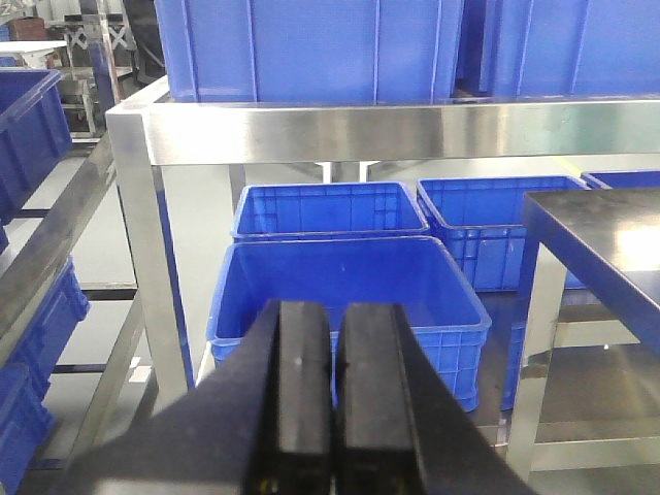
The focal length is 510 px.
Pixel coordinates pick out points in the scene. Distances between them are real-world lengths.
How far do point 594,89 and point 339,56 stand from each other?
0.302 metres

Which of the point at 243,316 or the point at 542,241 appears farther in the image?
the point at 243,316

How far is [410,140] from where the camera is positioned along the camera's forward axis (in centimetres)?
54.6

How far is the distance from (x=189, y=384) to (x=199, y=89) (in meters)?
0.373

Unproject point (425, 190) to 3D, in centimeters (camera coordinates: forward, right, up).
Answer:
(129.5, 27.3, 8.9)

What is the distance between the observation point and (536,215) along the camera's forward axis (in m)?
0.561

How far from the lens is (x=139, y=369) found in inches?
53.88

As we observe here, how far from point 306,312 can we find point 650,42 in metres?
0.652

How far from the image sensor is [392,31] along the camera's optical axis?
0.549 m

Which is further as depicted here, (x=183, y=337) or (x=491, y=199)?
(x=491, y=199)

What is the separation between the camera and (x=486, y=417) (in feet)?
2.671

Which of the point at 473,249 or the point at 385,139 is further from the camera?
the point at 473,249

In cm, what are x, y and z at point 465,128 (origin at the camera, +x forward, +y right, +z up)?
(54.4, 15.7, 10.3)

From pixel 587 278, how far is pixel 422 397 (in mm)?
458

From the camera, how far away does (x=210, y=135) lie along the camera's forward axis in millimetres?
537

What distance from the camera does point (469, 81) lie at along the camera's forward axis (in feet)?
2.140

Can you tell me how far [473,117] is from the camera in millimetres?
540

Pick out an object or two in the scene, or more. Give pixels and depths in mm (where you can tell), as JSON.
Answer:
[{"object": "steel rail", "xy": [340, 128], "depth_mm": 539}, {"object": "blue crates", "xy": [351, 299]}]
